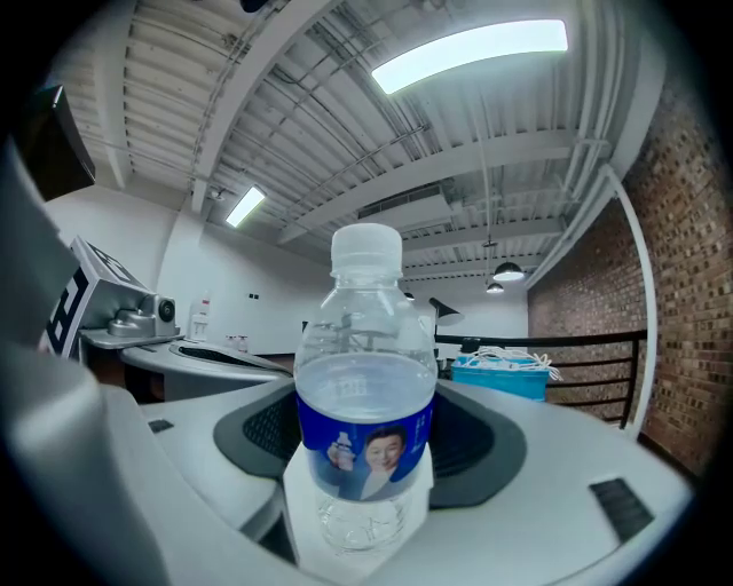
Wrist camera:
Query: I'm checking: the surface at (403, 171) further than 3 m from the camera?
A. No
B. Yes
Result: A. No
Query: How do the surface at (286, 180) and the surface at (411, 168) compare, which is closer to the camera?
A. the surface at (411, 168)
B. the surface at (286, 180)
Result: A. the surface at (411, 168)
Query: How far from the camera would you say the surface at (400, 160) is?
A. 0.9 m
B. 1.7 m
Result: B. 1.7 m
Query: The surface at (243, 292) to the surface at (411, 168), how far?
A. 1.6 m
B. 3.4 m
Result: B. 3.4 m
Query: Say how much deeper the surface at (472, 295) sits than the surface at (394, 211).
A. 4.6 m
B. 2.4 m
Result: B. 2.4 m
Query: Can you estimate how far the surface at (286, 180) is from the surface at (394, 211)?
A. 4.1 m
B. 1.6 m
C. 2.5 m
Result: B. 1.6 m
